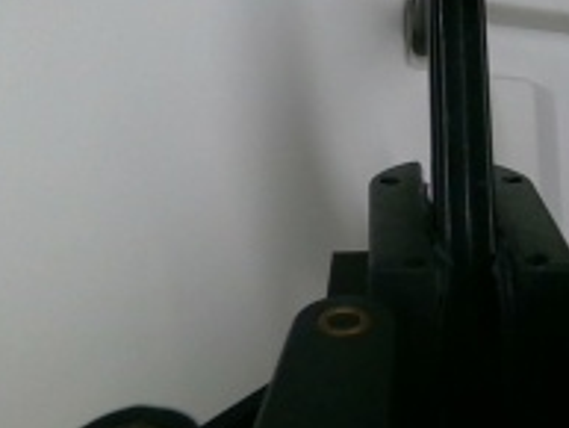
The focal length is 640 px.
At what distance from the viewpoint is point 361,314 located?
74 millimetres

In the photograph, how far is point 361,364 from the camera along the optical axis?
0.066 metres

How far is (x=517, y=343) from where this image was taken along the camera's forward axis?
0.076 m

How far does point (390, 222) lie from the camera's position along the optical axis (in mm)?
92

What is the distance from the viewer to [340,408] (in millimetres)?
61

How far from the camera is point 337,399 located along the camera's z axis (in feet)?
0.203
